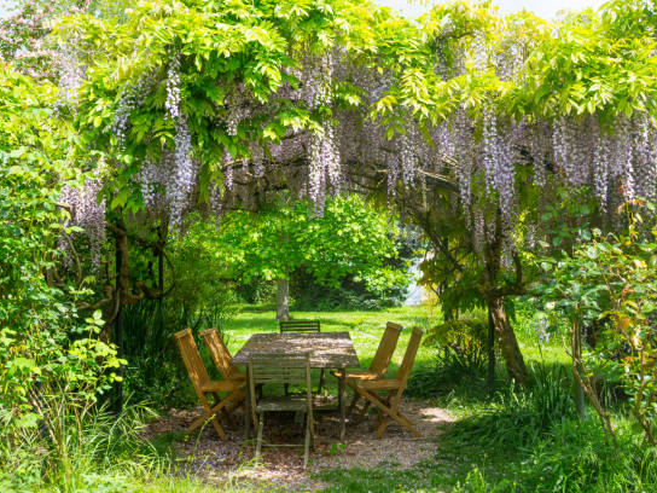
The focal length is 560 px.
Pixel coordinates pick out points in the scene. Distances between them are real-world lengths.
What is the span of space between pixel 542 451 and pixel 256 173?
129 inches

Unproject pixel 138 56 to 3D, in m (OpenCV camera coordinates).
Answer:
(-1.19, -1.19, 3.49)

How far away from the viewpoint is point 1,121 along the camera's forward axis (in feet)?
9.28

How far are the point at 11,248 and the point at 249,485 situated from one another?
2.18 meters

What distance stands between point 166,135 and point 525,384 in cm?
416

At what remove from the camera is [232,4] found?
3649mm

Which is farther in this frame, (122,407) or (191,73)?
(122,407)

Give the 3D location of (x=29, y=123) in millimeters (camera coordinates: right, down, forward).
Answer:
(-1626, -667, 3034)

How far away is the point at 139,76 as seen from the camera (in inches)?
143

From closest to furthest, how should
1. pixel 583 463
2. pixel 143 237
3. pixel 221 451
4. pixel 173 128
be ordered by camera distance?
pixel 583 463
pixel 173 128
pixel 221 451
pixel 143 237

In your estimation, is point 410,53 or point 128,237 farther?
point 128,237

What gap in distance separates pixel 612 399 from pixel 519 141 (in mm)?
2950

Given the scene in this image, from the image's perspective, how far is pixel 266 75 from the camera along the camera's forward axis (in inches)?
152

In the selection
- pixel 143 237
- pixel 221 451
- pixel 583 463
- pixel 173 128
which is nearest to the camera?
pixel 583 463

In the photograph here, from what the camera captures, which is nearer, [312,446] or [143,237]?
[312,446]

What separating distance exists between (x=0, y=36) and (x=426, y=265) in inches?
319

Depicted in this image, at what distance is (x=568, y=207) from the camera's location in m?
4.16

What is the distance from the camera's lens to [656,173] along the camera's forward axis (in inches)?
159

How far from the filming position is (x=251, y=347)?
5.77 meters

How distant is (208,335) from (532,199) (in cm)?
333

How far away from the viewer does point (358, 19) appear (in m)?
3.98

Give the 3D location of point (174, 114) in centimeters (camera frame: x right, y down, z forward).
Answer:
(-98, -84, 356)

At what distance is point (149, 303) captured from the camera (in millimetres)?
6291
